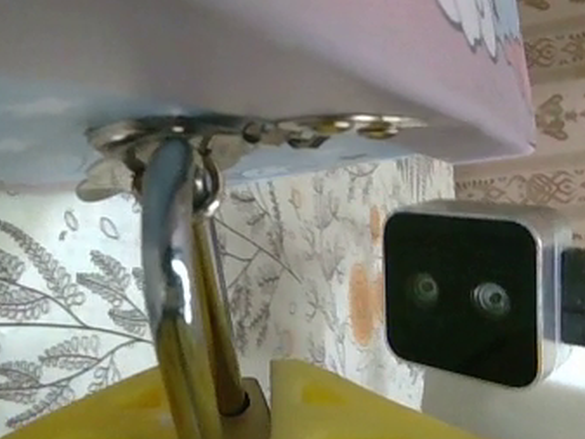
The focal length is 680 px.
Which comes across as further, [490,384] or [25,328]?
[490,384]

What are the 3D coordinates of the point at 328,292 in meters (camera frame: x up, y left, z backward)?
(-0.030, -0.014, -0.288)

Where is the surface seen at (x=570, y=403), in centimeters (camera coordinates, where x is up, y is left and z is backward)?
(-4.5, -6.8, -17.9)

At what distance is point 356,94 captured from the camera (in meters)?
0.066

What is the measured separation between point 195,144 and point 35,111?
0.055 feet

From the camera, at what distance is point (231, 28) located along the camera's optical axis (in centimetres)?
4.5

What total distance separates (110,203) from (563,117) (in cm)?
63.8

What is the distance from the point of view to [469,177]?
0.722m

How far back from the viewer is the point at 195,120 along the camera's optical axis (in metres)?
0.067

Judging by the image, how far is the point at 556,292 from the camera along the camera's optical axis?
169 millimetres

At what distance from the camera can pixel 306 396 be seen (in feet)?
0.275

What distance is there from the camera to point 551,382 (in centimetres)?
18.0

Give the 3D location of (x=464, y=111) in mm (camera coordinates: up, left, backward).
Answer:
(14, -22, -88)

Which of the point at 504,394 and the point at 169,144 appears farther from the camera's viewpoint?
the point at 504,394

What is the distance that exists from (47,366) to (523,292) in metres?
0.107

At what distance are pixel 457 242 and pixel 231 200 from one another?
0.228 feet

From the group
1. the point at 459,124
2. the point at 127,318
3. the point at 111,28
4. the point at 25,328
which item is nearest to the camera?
the point at 111,28

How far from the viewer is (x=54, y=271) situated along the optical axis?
130 mm

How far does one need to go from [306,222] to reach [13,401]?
164mm

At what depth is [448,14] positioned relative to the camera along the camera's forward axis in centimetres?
8.4

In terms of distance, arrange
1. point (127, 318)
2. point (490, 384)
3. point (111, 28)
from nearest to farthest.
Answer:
point (111, 28), point (127, 318), point (490, 384)

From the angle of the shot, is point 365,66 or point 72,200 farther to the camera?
point 72,200

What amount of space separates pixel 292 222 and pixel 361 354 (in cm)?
9.7
